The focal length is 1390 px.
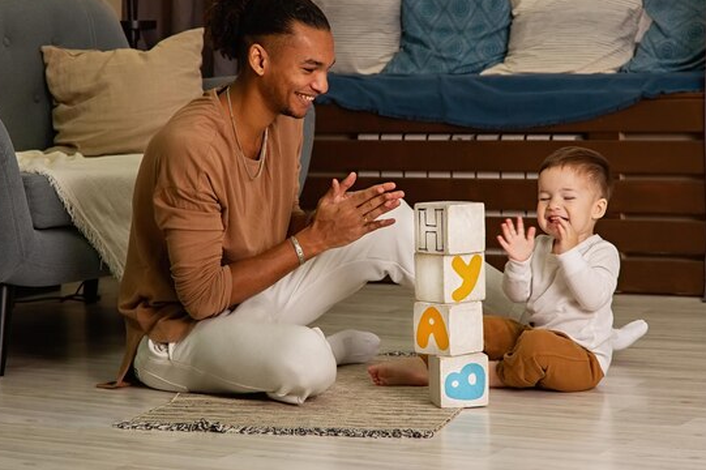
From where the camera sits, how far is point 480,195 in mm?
4053

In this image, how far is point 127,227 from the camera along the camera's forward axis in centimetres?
312

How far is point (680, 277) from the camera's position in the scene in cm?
384

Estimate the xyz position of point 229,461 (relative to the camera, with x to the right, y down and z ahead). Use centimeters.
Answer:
(-20, 36, 221)

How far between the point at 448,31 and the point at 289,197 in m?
1.67

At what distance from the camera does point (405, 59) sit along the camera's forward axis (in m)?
4.35

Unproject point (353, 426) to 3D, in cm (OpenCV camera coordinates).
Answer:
(0, 33, 240)

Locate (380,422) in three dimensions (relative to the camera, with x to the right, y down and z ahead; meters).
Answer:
(0.05, 0.33, 2.43)

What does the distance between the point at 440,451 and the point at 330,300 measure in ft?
2.09

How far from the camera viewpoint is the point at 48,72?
371 centimetres

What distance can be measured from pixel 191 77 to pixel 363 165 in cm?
68

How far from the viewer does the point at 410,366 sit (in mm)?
2732

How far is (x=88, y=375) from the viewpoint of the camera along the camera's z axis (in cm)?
296

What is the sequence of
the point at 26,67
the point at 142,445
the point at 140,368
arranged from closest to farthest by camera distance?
the point at 142,445
the point at 140,368
the point at 26,67

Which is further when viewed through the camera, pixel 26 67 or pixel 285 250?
pixel 26 67

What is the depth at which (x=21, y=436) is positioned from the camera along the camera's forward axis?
2.42 meters

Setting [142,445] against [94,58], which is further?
[94,58]

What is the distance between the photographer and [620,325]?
3409 millimetres

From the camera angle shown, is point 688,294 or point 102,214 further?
point 688,294

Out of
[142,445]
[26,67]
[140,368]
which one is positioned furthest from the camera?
[26,67]

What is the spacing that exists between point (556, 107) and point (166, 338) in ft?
5.47

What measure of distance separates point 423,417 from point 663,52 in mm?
1907

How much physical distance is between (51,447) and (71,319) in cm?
138
